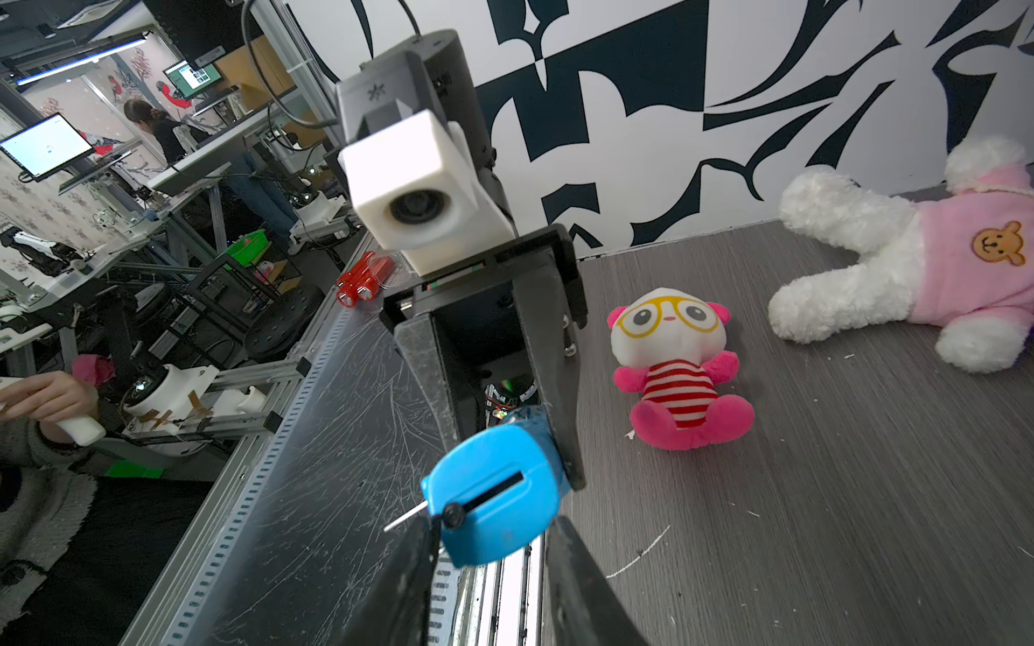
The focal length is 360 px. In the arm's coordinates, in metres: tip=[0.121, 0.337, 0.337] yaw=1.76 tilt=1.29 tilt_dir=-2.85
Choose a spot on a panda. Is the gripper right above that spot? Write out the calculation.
Panda: pixel (676, 368)
Spot straight below the gripper: (500, 533)
Gap right in the picture ≈ 0.112 m
Gap up in the picture ≈ 0.219 m
Picture right, in the arm's axes = (cos(yaw), sin(yaw)) = (cos(1.76), sin(1.76)) = (-0.188, 0.982)
Picture up, in the arm's axes = (-sin(yaw), cos(yaw)) = (-0.982, -0.188)
Move = gap right × picture right + gap up × picture up = 0.112 × (-0.188, 0.982) + 0.219 × (-0.982, -0.188) = (-0.236, 0.069) m
Target = tip + move = (0.121, 0.337) + (-0.236, 0.069) = (-0.115, 0.406) m
Length of the move = √((-0.236)² + 0.069²) = 0.246 m
Lined up (within 0.02 m)? 0.246 ≥ 0.02, so no
